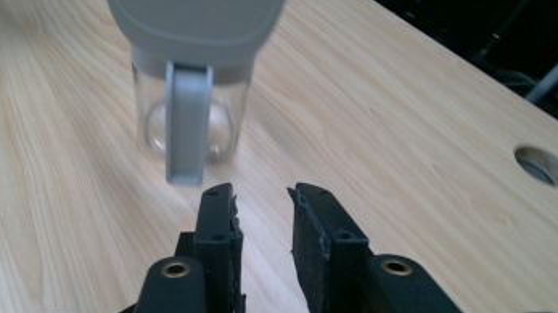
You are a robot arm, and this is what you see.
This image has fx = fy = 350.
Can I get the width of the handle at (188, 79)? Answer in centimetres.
2.0 cm
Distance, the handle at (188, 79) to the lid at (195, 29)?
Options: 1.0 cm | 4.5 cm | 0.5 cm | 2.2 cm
2.2 cm
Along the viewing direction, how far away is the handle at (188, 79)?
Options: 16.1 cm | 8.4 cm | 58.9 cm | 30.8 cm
16.1 cm
